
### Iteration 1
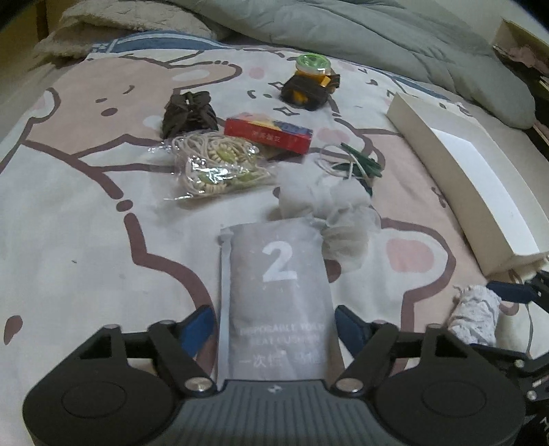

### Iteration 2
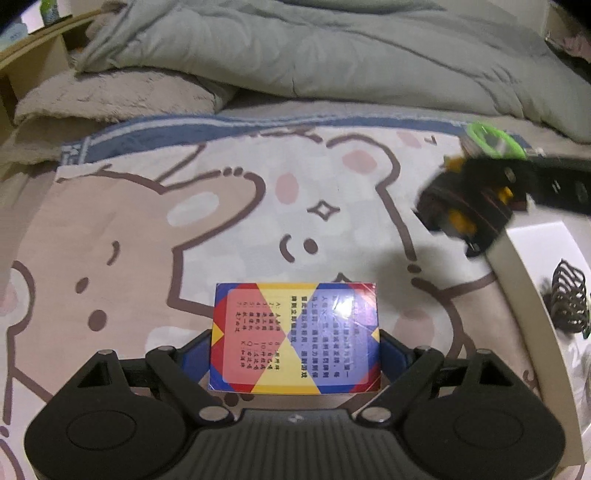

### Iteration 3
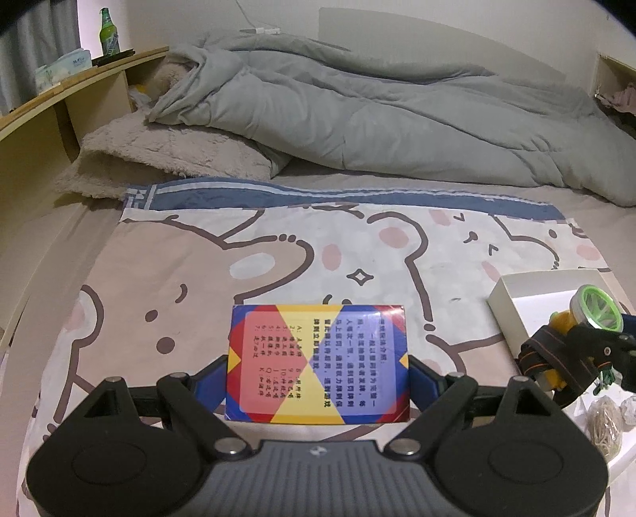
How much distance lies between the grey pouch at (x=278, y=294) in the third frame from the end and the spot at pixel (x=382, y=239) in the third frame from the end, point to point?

5.0 inches.

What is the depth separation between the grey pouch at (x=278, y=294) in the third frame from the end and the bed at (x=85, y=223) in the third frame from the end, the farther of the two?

1.2 inches.

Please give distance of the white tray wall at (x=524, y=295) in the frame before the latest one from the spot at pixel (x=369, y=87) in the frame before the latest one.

18.4 inches.

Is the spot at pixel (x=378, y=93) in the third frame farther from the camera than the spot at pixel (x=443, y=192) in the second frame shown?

Yes.

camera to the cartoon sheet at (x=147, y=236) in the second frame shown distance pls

11.2 inches.

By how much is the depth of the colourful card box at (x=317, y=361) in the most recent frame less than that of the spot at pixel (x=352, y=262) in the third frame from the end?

2.7 inches.

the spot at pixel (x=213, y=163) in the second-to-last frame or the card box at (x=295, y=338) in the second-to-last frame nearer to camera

The card box at (x=295, y=338) in the second-to-last frame.

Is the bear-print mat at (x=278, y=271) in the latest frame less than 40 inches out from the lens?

Yes.

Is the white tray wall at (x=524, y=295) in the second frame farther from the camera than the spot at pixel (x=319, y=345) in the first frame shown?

Yes.

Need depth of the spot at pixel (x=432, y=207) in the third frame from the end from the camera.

10.2 inches.

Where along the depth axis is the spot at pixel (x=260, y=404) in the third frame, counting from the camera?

4.9 inches.

